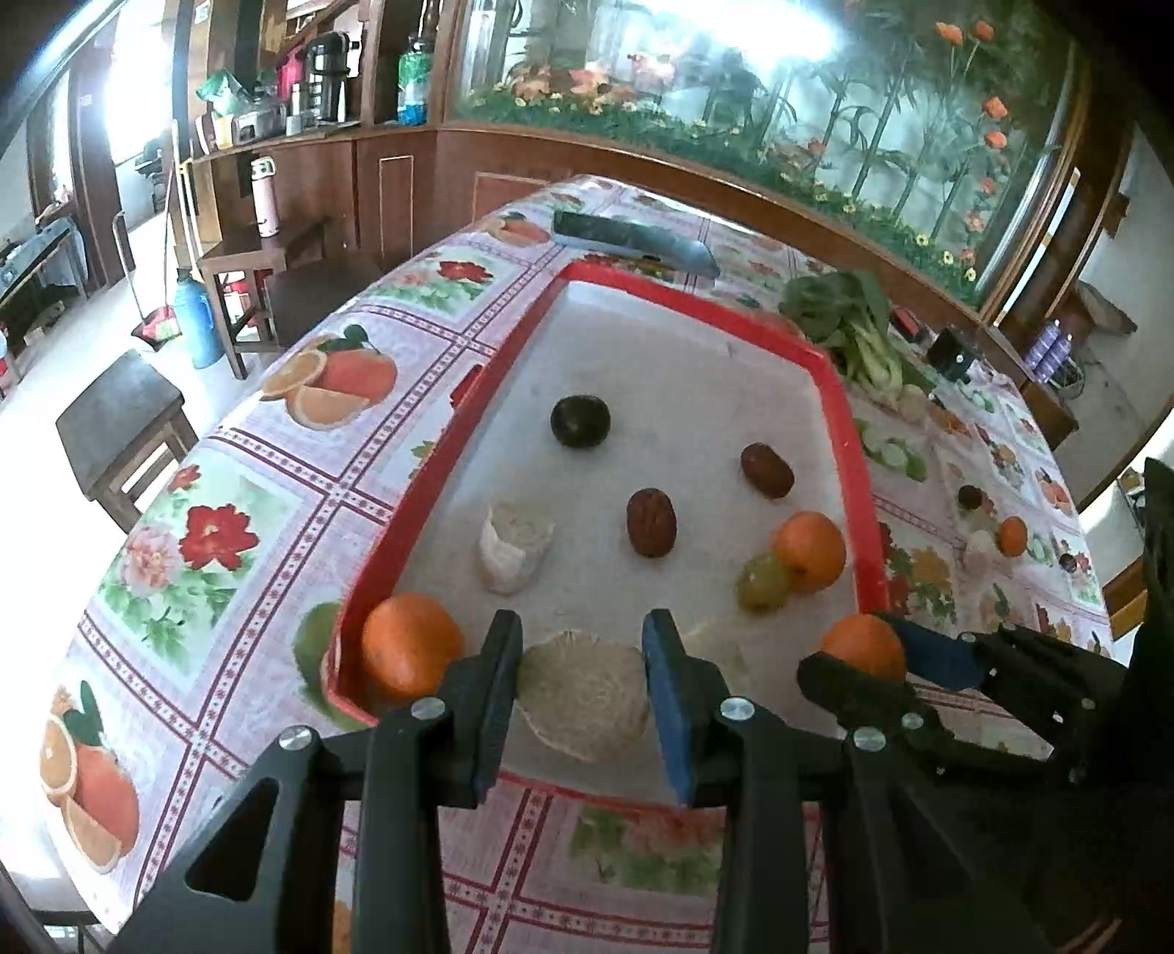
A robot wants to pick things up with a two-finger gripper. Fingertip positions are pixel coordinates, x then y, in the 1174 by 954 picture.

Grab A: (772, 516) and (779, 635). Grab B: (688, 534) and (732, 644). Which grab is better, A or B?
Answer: A

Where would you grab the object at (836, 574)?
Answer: [[741, 501], [826, 642]]

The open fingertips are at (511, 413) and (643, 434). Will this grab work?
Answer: Yes

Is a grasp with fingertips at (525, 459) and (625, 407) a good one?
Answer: Yes

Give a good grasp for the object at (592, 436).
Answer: [[536, 439], [616, 420]]

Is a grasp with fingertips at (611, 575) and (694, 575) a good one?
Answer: No

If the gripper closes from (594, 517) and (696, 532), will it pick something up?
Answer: Yes

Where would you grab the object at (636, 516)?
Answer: [[598, 527], [691, 534]]

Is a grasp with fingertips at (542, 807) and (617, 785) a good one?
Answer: No

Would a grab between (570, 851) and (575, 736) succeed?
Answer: Yes

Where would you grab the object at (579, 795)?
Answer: [[571, 833], [589, 760]]

